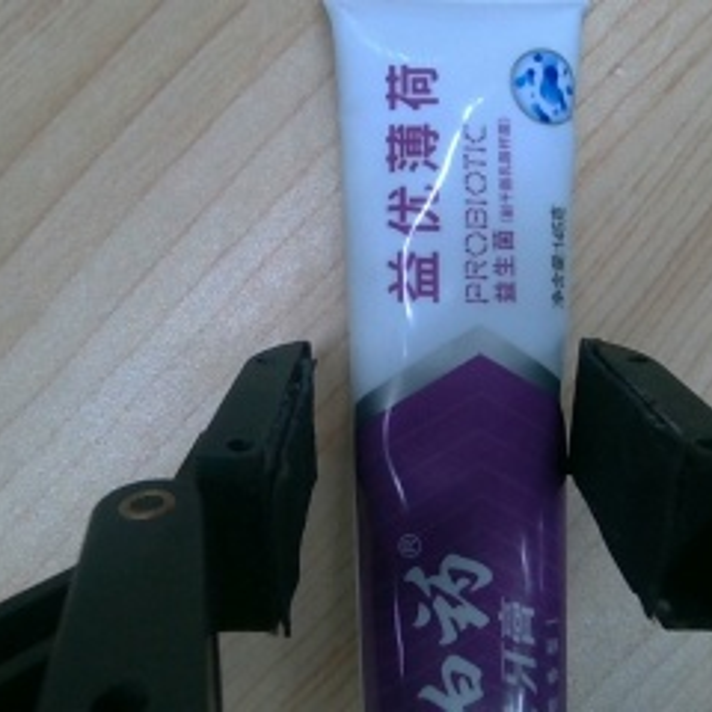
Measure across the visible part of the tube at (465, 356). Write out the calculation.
Real size ≈ 3.2 cm
Endpoints: (351, 356), (559, 356)
Size in pixels = 559 − 351 = 208 px
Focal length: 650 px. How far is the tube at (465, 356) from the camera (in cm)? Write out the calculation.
Depth = focal length × real size ÷ size in pixels = 650 × 3.2 ÷ 208 = 10.0 cm
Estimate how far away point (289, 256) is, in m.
0.12
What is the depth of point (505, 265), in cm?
10.2
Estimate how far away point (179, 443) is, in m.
0.12
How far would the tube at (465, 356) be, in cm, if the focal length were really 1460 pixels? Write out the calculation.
Depth = focal length × real size ÷ size in pixels = 1460 × 3.2 ÷ 208 = 22.5 cm
